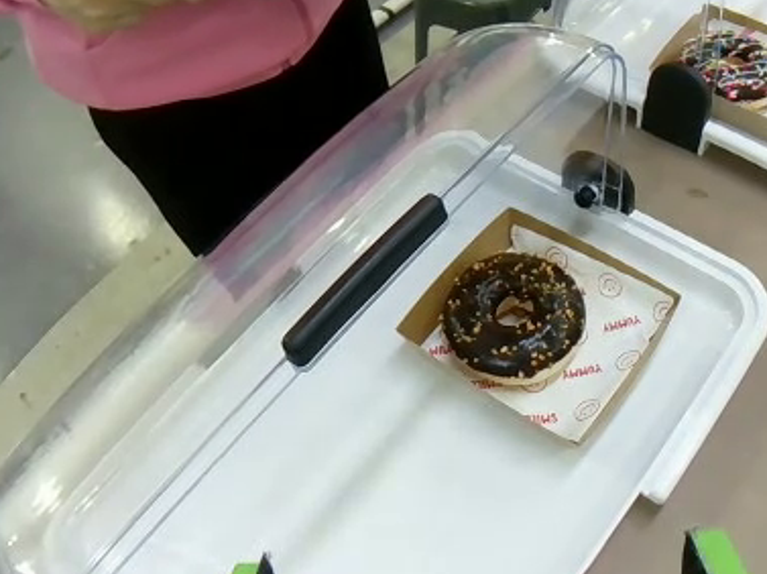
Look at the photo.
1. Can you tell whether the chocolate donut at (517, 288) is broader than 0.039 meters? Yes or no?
Yes
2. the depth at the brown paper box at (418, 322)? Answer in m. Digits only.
0.483
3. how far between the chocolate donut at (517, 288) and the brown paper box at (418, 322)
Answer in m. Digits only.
0.070
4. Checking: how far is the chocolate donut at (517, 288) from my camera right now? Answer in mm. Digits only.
489
